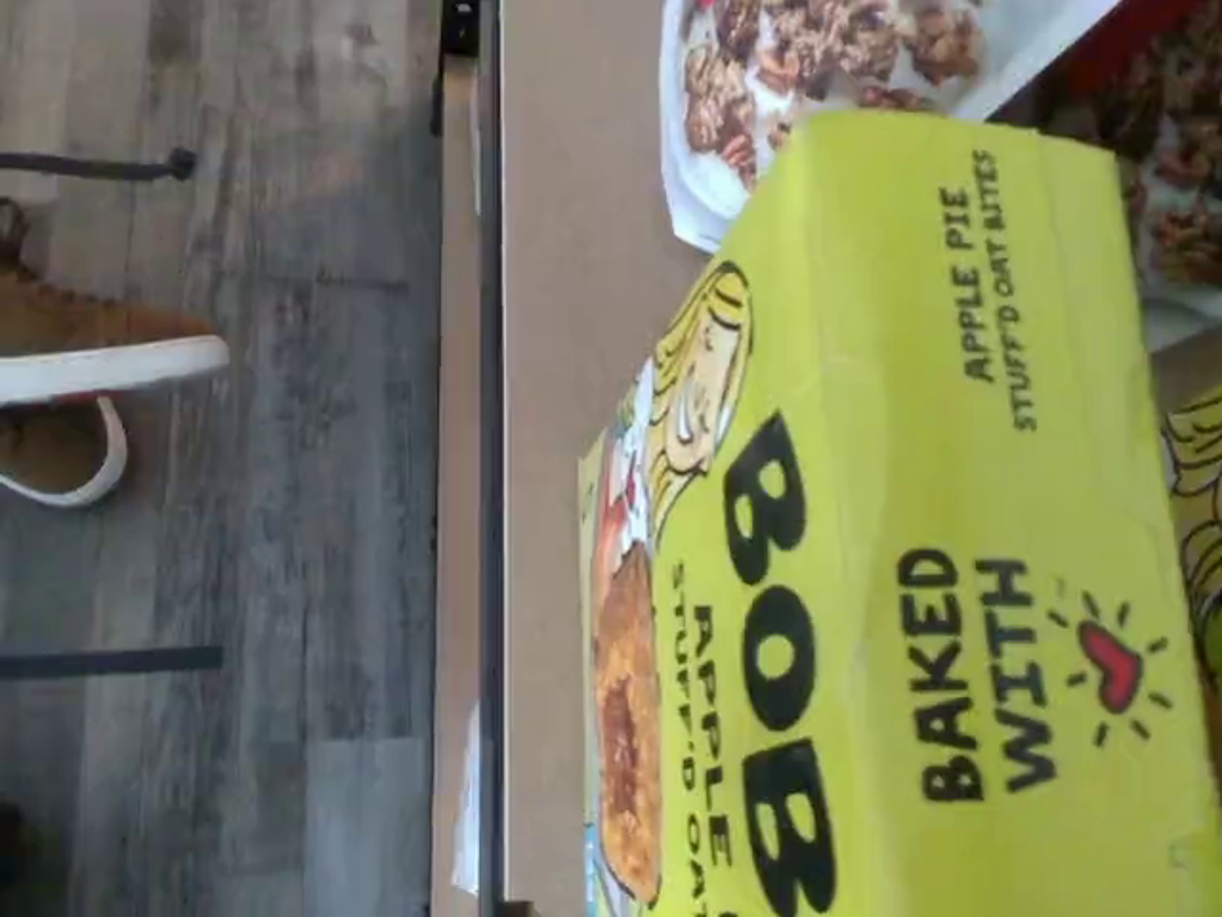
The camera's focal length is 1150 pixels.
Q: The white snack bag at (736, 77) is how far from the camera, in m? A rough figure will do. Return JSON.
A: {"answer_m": 0.28}
